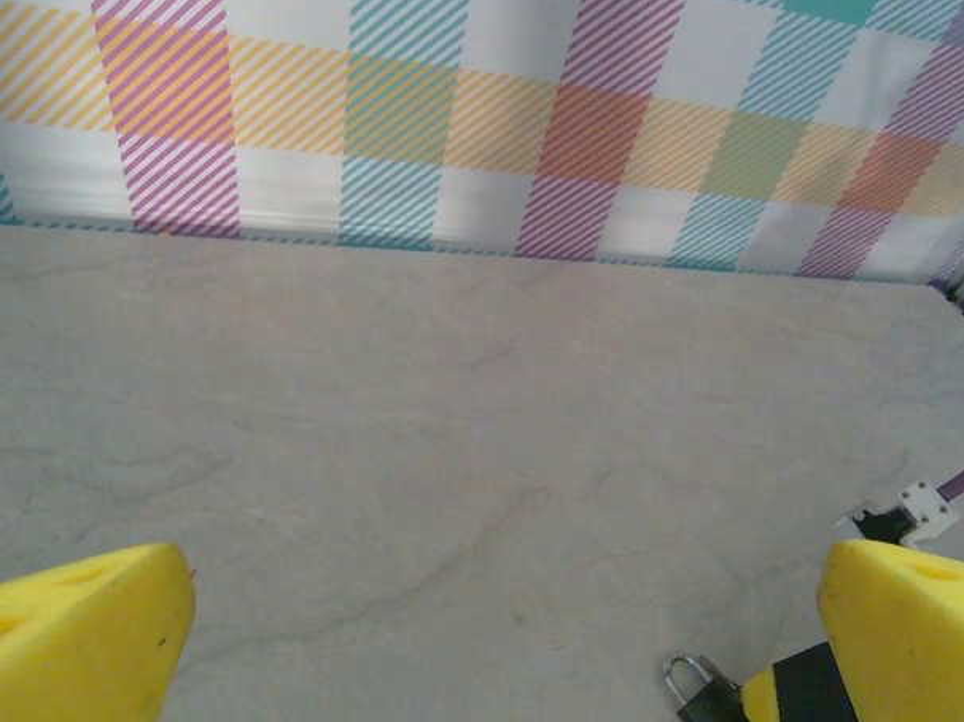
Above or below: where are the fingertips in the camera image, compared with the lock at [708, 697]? In the camera image, the fingertips are above the lock at [708, 697].
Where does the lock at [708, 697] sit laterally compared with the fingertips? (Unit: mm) Estimate: 111 millimetres to the right.
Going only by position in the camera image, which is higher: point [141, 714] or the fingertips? In the camera image, the fingertips appear higher than point [141, 714].
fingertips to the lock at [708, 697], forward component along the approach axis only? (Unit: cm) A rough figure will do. Estimated 15 centimetres.
